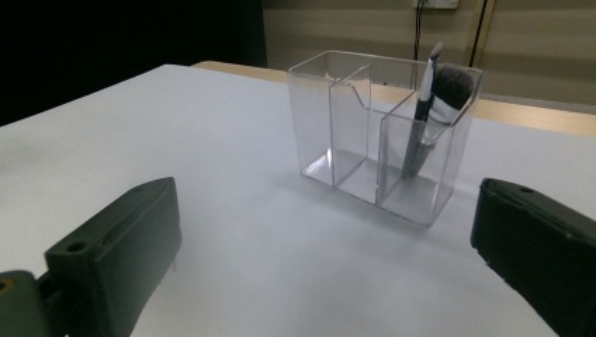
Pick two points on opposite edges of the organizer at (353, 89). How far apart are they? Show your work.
Actual span ≈ 12.9 cm
Edges: (294, 126), (462, 149)
Span in the image = √((462 - 294)² + (149 - 126)²) = 170 px
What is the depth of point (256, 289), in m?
0.200
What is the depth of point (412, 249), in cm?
21.1
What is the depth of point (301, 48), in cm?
167.7
